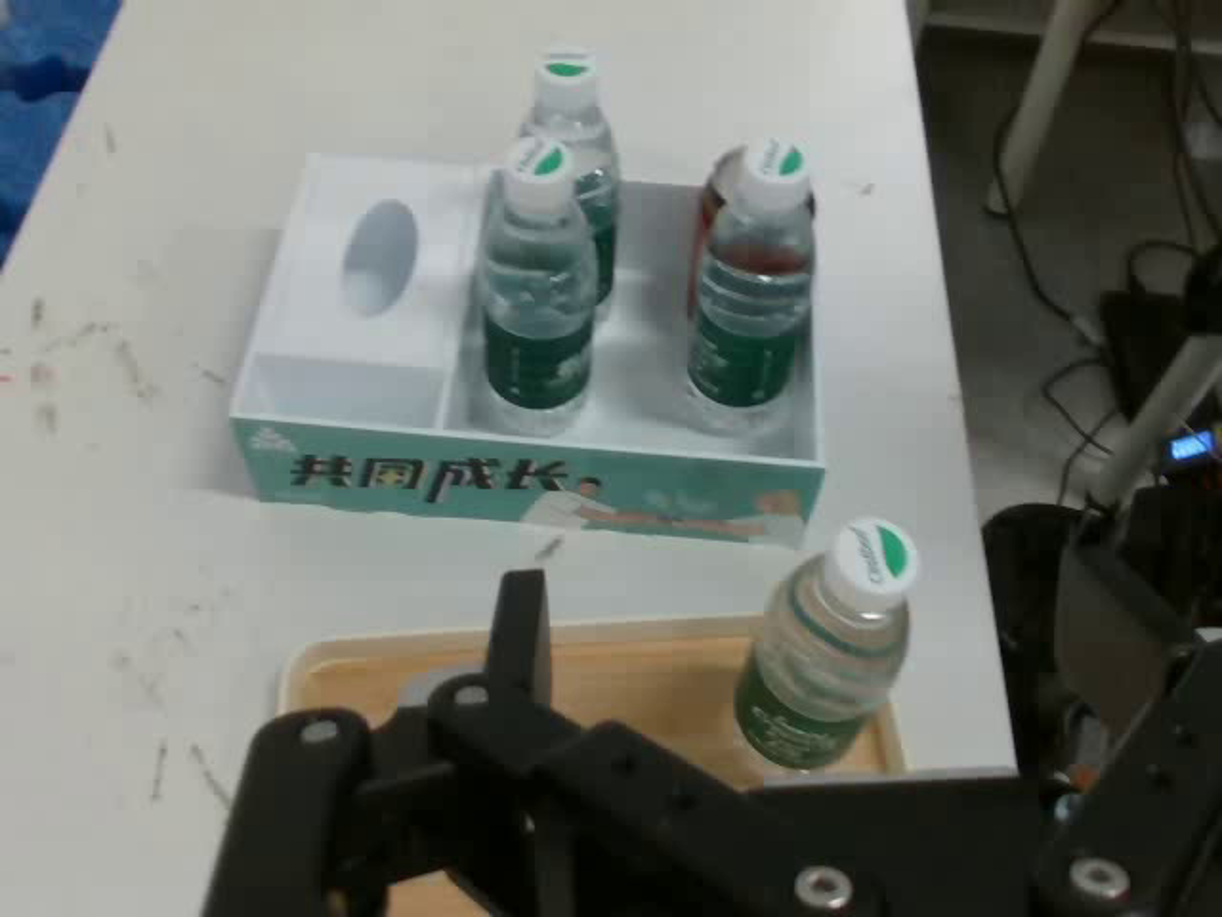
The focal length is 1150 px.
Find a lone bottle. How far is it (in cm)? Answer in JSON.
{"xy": [831, 652], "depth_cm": 44.8}
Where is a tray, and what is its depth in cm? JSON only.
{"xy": [631, 677], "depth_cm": 58.1}
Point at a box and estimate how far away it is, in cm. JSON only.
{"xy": [526, 480], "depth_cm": 59.9}
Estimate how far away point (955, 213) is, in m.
1.688
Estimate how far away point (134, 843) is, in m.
0.531
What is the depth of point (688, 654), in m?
0.592
